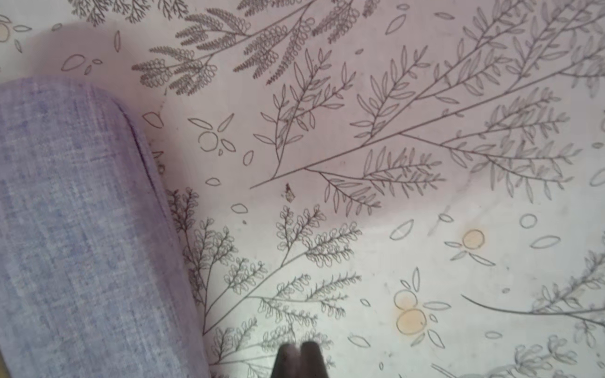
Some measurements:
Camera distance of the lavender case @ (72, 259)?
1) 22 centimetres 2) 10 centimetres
2) 10 centimetres
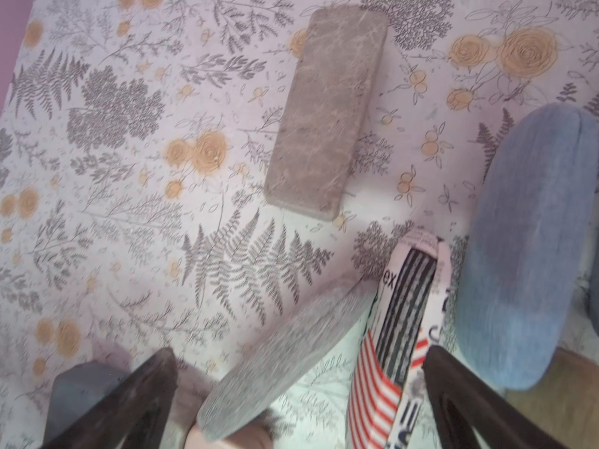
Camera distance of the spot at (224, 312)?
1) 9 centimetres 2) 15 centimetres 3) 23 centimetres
3) 23 centimetres
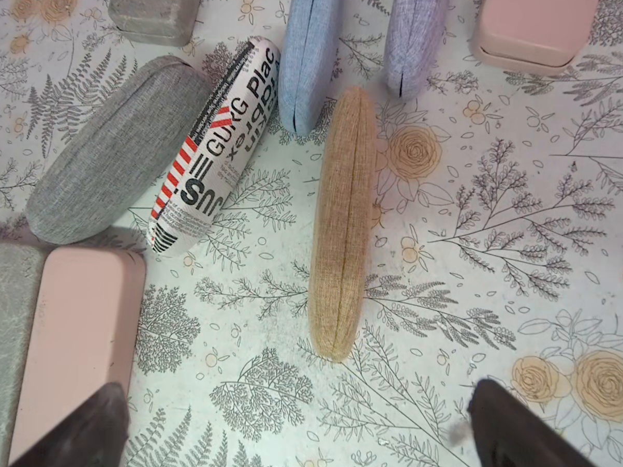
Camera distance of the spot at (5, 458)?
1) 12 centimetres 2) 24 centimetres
2) 24 centimetres
